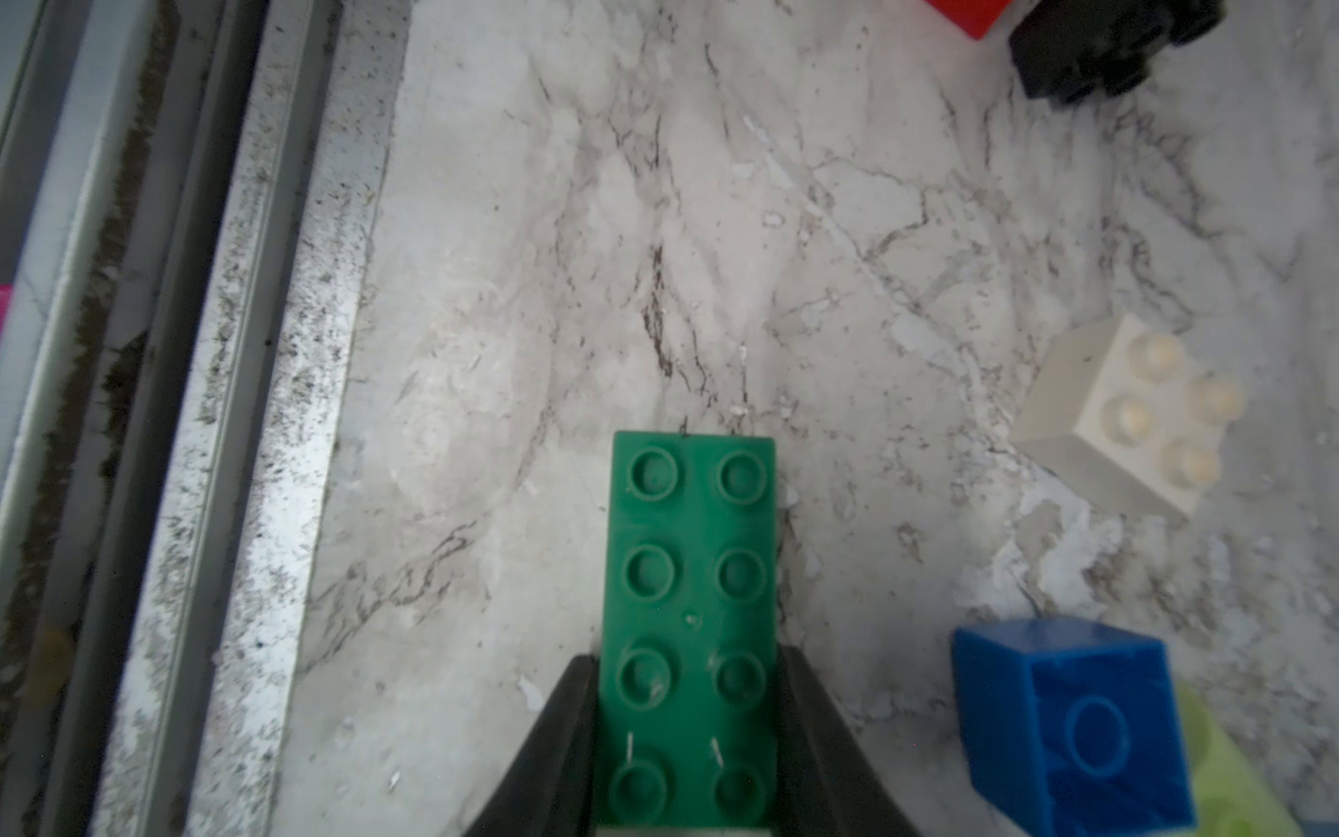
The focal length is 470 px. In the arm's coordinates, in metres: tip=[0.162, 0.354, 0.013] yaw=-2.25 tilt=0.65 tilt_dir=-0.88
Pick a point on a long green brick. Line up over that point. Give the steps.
Long green brick: pixel (692, 535)
Spot straight below the gripper: (675, 683)
Offset right in the image ≈ 0.000 m
Offset up in the image ≈ 0.028 m
Image right, in the arm's axes = (cos(yaw), sin(yaw)) = (cos(-2.25), sin(-2.25)) = (-0.628, -0.778)
Image up, in the arm's axes = (-sin(yaw), cos(yaw)) = (0.778, -0.628)
Move = offset right · image right + offset up · image up = 0.000 · (-0.628, -0.778) + 0.028 · (0.778, -0.628) = (0.022, -0.018) m
Goal = tip + move = (0.162, 0.354) + (0.022, -0.018) = (0.184, 0.336) m
Distance to move = √(0.022² + (-0.018)²) = 0.028 m
Lined up before the move (within 0.02 m)? 0.028 ≥ 0.02, so no
